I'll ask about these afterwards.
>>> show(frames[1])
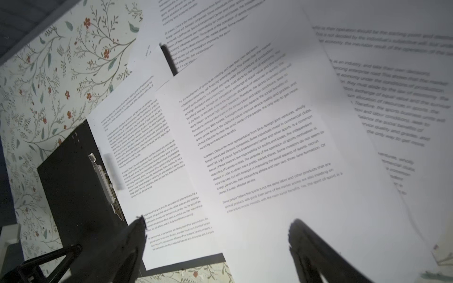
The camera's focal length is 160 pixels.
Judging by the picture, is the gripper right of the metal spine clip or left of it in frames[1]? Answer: right
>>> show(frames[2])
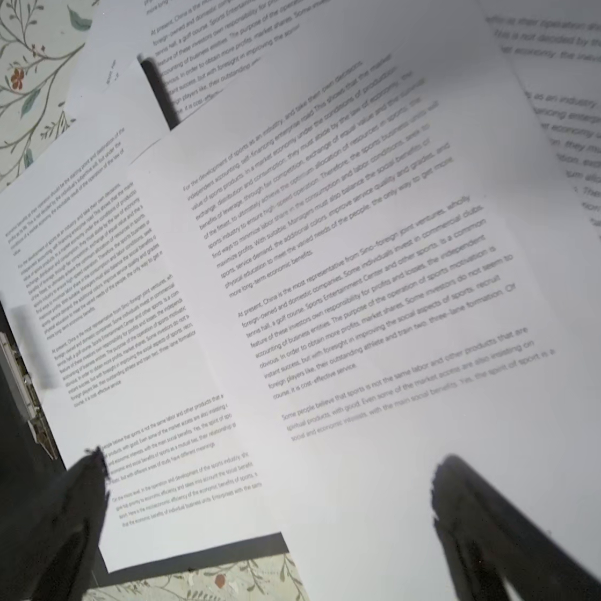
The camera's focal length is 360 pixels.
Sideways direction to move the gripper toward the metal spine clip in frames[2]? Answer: left
